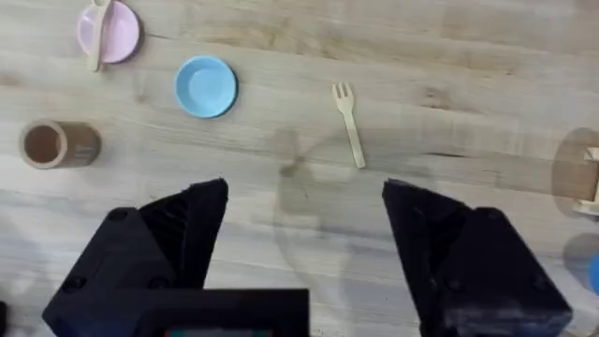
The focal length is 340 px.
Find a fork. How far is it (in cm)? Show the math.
Pixel: (343, 98)
Edges: (339, 83), (364, 160)
Apparent span = sqrt((364 - 339)^2 + (160 - 83)^2) = 81 px
Actual span: about 10.7 cm
Distance from the camera = focal length * actual span / apparent span = 340 * 10.7 / 81 = 44.9 cm
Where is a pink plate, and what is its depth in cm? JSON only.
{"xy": [122, 29], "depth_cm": 44.1}
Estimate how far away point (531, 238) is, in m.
0.46
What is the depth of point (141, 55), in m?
0.45
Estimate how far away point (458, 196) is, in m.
0.45
